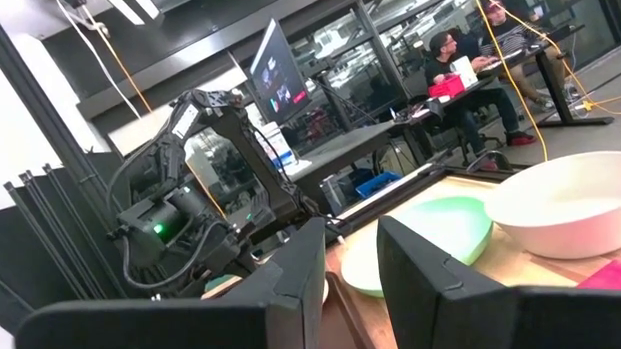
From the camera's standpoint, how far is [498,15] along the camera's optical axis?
10.101ft

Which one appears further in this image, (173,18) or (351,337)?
(173,18)

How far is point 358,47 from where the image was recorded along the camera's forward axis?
3.69 metres

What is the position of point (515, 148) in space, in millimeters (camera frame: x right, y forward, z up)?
(1971, 3032, 249)

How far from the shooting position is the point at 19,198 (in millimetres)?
2517

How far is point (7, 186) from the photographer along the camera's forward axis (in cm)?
250.3

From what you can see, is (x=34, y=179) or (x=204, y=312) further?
(x=34, y=179)

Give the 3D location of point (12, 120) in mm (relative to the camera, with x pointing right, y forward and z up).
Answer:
(-2471, 2711, 447)

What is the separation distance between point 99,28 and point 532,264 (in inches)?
164.87

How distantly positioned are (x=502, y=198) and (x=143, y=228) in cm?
49.3

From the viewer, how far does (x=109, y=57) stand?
11.390 feet

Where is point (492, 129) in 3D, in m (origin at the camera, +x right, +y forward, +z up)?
(1.956, 3.402, 0.483)

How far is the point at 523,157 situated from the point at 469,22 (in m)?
1.89

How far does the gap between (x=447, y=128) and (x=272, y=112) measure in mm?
2116

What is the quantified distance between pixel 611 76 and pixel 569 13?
3.111ft

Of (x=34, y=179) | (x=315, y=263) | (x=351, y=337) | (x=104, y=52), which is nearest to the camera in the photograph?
(x=315, y=263)

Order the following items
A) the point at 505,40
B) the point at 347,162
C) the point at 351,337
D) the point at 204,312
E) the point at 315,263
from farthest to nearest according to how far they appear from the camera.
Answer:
the point at 505,40 > the point at 347,162 > the point at 351,337 > the point at 315,263 > the point at 204,312

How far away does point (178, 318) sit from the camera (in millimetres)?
35

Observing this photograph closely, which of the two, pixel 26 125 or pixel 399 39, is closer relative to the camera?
pixel 26 125

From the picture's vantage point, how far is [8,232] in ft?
7.94

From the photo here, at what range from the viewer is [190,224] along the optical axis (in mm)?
471

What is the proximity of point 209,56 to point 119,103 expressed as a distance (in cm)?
109.3

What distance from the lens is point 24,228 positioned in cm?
254.5
